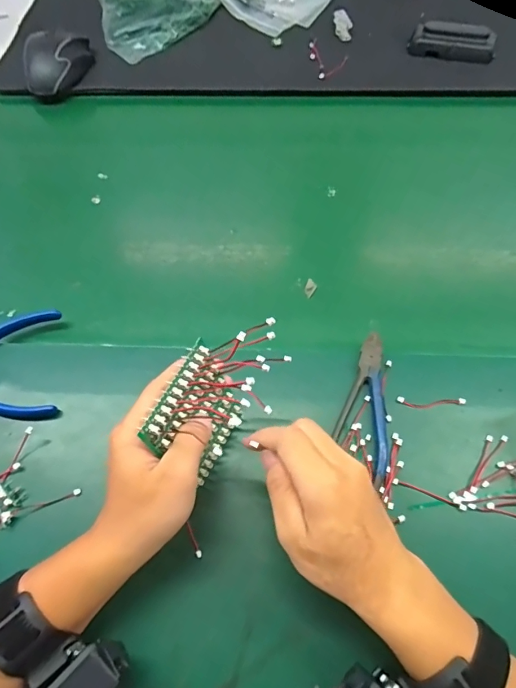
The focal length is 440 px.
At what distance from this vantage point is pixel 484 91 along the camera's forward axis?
2.065ft

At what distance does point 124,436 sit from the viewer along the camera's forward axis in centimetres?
28.0

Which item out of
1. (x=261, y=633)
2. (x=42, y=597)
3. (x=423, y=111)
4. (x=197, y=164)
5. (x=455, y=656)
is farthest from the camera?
(x=423, y=111)

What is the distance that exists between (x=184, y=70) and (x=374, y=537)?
65.7 centimetres

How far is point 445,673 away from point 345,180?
1.909 feet

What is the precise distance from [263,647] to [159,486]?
152 mm

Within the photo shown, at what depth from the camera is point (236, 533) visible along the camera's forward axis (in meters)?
0.339

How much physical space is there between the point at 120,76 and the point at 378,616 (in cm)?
72.6

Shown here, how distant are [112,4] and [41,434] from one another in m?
0.603

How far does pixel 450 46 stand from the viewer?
648 mm

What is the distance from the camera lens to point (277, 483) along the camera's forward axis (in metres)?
0.269

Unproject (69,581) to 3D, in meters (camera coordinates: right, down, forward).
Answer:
(-0.117, 0.148, 0.257)

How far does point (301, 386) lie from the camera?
0.406 meters

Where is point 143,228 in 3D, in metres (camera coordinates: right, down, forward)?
(-0.146, -0.142, 0.583)

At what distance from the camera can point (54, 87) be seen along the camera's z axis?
62.8 centimetres

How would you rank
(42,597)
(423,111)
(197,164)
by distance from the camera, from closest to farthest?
(42,597)
(197,164)
(423,111)

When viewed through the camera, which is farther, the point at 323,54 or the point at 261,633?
the point at 323,54

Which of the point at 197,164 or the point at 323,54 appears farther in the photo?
the point at 323,54

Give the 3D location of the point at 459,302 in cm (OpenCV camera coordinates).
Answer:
(23.5, -4.5, 53.0)

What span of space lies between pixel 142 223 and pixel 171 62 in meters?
0.257

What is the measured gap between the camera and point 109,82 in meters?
0.663

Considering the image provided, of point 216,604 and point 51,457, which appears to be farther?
point 51,457

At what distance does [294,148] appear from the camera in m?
0.611
